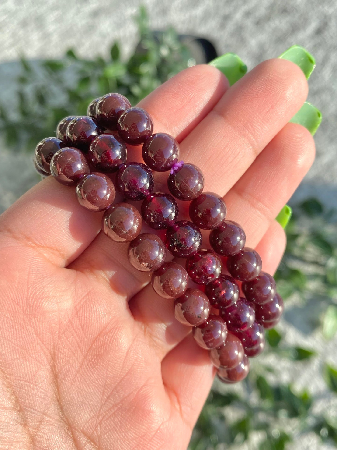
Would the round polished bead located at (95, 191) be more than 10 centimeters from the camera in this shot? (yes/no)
yes
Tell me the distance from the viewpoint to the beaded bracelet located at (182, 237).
15.6 centimeters
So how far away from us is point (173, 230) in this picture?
15.8 centimeters
